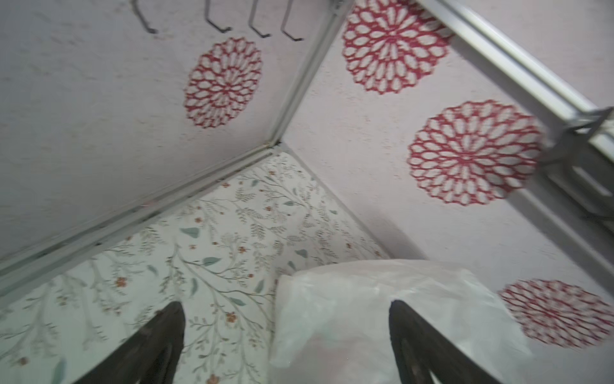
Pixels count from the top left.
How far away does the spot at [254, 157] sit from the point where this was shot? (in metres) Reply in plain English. That's 0.564 meters.
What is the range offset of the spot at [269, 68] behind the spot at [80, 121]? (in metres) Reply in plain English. 0.194 meters, approximately.
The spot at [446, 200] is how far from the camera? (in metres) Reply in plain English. Around 0.489 meters.
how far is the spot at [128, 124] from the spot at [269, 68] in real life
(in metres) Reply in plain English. It comes to 0.278 meters.
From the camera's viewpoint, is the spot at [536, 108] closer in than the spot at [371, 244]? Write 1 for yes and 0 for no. 1
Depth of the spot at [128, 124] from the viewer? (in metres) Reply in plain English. 0.301 meters from the camera.
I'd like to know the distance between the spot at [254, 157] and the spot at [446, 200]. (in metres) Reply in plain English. Somewhere around 0.472 meters.
